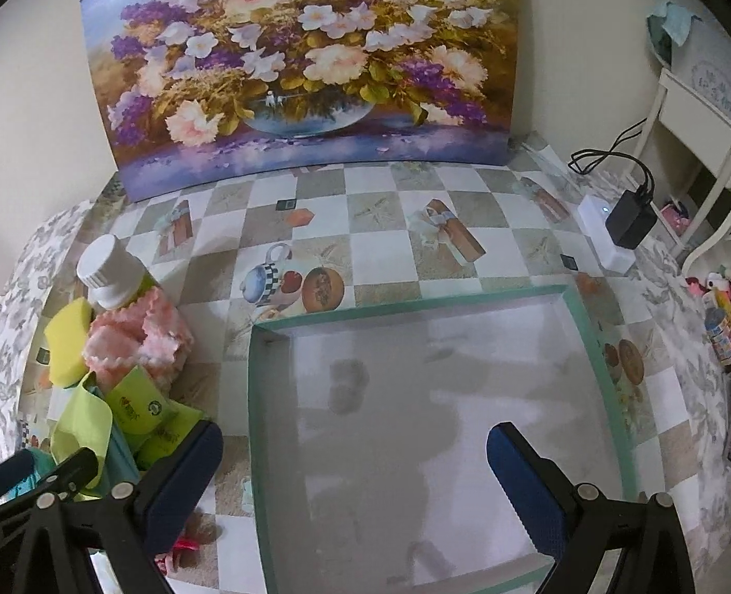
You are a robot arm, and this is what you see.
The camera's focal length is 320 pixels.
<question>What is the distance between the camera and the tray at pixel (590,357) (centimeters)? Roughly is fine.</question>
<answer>The z-distance from the camera to the tray at pixel (590,357) is 23 centimeters.</answer>
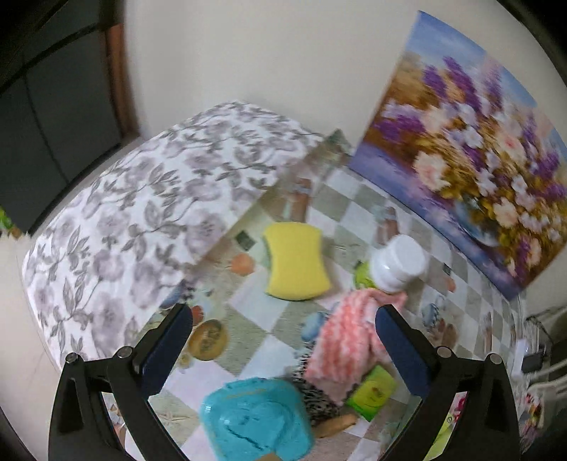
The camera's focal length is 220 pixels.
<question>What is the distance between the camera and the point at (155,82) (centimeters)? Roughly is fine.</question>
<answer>The z-distance from the camera to the point at (155,82) is 63 centimeters.</answer>
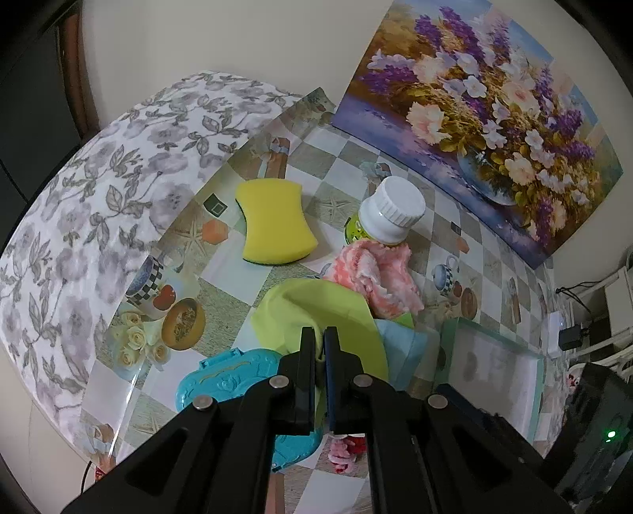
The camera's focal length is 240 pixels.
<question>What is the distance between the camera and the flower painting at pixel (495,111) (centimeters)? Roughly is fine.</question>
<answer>The z-distance from the camera to the flower painting at pixel (495,111) is 26 centimeters.</answer>
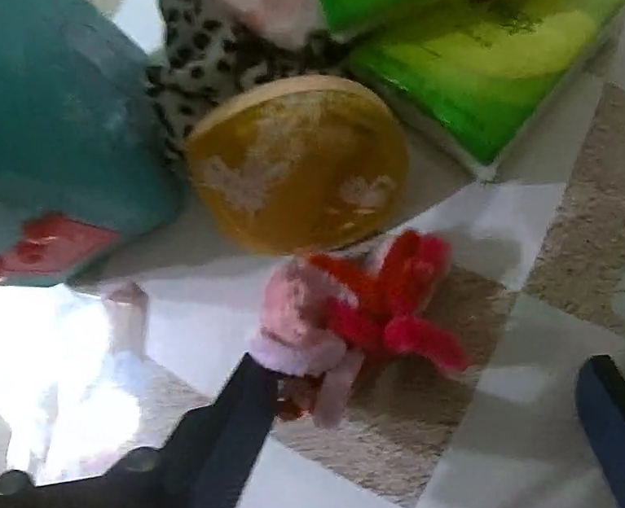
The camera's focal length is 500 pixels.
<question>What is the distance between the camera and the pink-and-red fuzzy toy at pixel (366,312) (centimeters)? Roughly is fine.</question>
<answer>The z-distance from the camera to the pink-and-red fuzzy toy at pixel (366,312) is 11 centimeters.</answer>
